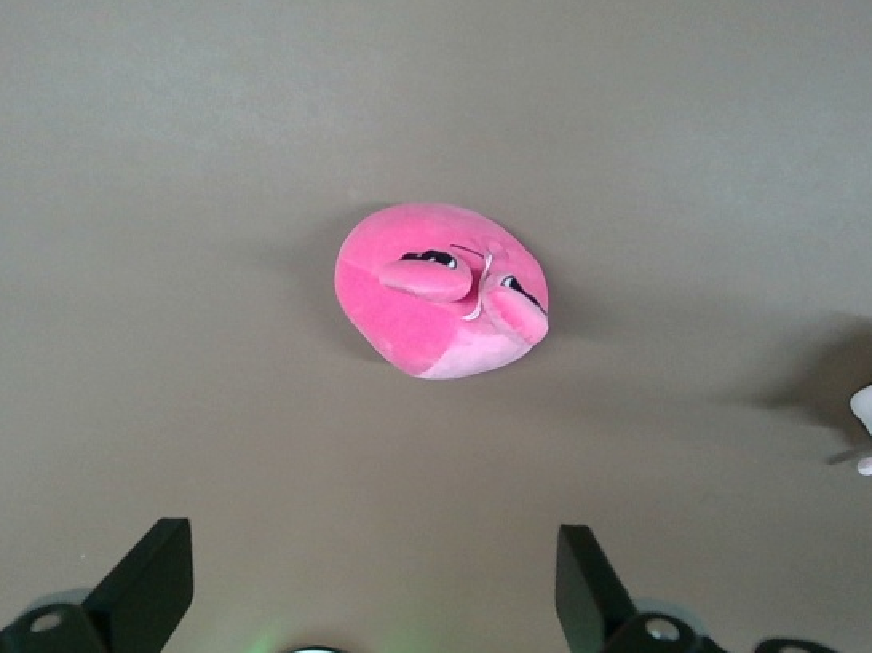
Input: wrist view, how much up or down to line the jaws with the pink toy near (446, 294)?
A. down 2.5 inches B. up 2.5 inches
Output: B. up 2.5 inches
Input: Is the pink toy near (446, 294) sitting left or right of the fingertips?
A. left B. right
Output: B. right
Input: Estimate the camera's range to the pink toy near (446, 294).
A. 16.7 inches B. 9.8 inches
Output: A. 16.7 inches
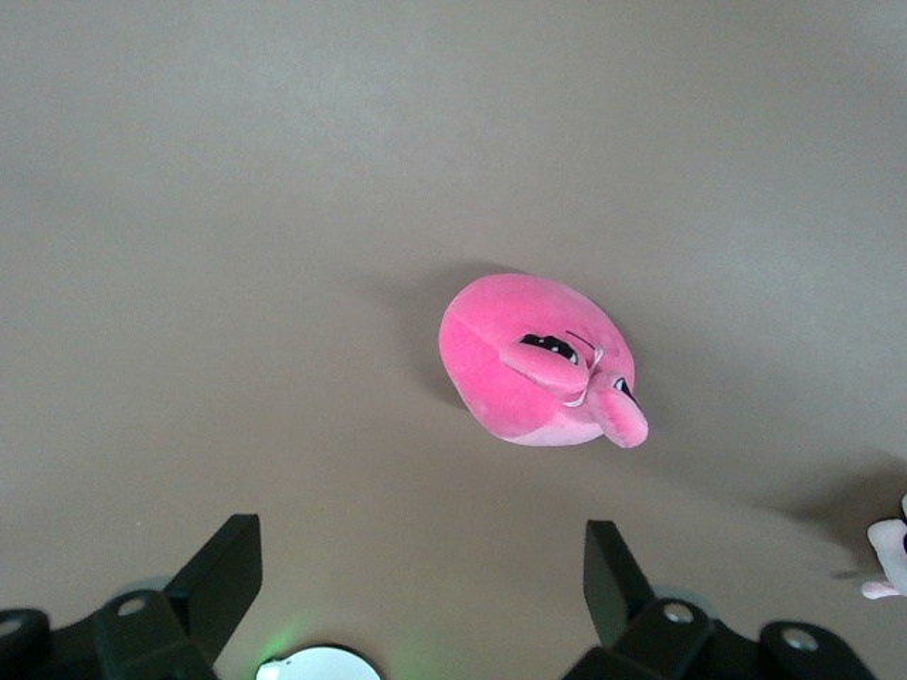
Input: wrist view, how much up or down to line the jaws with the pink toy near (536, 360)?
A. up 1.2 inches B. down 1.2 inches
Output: A. up 1.2 inches
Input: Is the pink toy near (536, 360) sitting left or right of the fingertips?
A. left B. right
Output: B. right
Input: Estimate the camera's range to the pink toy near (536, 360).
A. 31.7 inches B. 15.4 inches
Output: B. 15.4 inches
